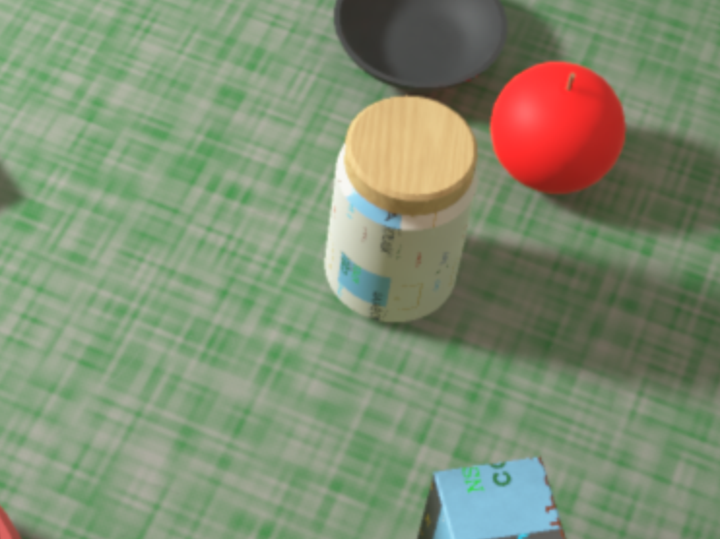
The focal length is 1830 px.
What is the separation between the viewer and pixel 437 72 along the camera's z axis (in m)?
0.959

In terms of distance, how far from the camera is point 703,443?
851 millimetres

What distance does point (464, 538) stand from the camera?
615 mm

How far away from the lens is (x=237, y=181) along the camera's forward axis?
913mm

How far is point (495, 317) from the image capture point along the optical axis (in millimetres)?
881

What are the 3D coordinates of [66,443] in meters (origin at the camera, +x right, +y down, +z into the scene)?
(-0.133, 0.079, 0.822)

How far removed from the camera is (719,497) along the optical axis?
0.836 metres

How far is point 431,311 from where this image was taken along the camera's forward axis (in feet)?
2.857

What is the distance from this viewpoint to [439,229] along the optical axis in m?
0.811

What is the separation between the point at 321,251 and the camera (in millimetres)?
894

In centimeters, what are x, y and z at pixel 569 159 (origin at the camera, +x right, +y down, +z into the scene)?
(10.0, -5.2, 88.3)
